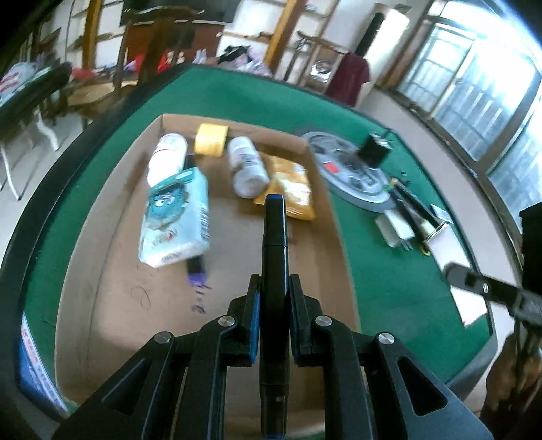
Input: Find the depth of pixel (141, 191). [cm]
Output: Approx. 17.4 cm.
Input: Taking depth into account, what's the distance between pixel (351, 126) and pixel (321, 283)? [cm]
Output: Approx. 47.6 cm.
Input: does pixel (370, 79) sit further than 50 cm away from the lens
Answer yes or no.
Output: Yes.
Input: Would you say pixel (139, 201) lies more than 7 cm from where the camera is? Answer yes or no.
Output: Yes.
